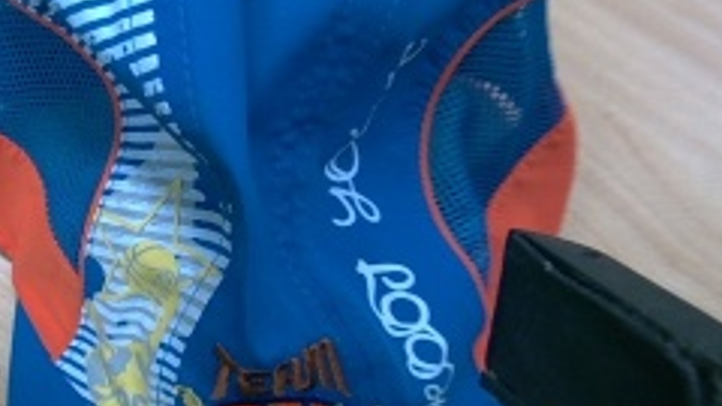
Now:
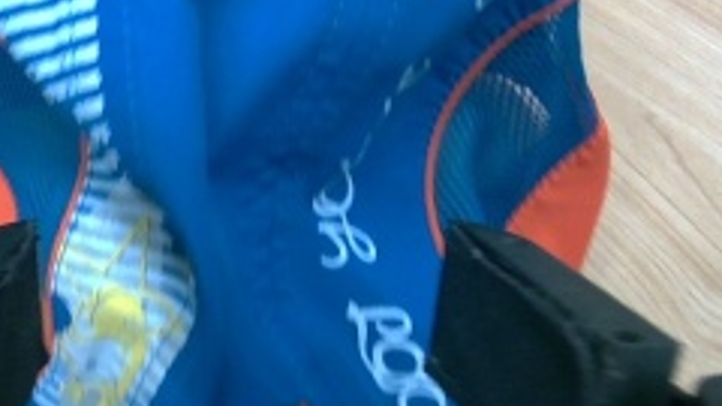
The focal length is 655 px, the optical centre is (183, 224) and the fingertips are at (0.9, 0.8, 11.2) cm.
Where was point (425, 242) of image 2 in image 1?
[421, 208]
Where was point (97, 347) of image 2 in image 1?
[129, 304]
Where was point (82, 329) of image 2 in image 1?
[116, 287]
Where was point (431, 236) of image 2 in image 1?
[426, 203]
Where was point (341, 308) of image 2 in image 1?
[352, 262]
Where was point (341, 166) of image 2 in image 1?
[350, 135]
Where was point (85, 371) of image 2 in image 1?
[116, 330]
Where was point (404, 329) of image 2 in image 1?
[408, 282]
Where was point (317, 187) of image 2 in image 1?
[328, 156]
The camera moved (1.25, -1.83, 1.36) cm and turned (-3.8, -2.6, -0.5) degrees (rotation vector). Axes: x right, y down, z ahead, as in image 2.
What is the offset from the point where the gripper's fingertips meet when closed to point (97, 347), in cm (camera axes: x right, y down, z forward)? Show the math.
Same point in image 1: (129, 304)
Lens distortion: small
Corrected for the turn = (129, 304) rotated by (3.8, 2.6, 0.5) degrees = (159, 260)
Disparity in y = 260 - 347 = -87 px
Pixels from centre = 260 - 224 = 36 px
Depth = (focal length * move down - pixels from centre * move ahead) / disparity = (655 * (-1.83) - 36 * 1.36) / (-87) = (-1198.65 - 48.96) / (-87) = -1247.61 / (-87) = 14.3 cm
Right of the camera = (x - centre x) * depth / focal length = (97 - 183) * 14.3 / 655 = -1.9 cm
Down from the camera = (y - centre y) * depth / focal length = (347 - 224) * 14.3 / 655 = 2.7 cm
Offset = (right, down, depth) - fingertips = (-1.9, 2.7, 14.3) - (0.9, 0.8, 11.2) = (-2.8, 1.9, 3.1) cm
Would closing now pinch that exact spot? no
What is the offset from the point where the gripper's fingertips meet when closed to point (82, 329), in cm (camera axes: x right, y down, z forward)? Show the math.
Same point in image 1: (116, 287)
Lens distortion: small
Corrected for the turn = (116, 287) rotated by (3.8, 2.6, 0.5) degrees = (146, 243)
Disparity in y = 243 - 329 = -86 px
Pixels from centre = 243 - 224 = 19 px
Depth = (focal length * move down - pixels from centre * move ahead) / disparity = (655 * (-1.83) - 19 * 1.36) / (-86) = (-1198.65 - 25.84) / (-86) = -1224.49 / (-86) = 14.2 cm
Right of the camera = (x - centre x) * depth / focal length = (82 - 183) * 14.2 / 655 = -2.2 cm
Down from the camera = (y - centre y) * depth / focal length = (329 - 224) * 14.2 / 655 = 2.3 cm
Offset = (right, down, depth) - fingertips = (-2.2, 2.3, 14.2) - (0.9, 0.8, 11.2) = (-3.1, 1.5, 3.0) cm
Would closing now pinch that exact spot? no
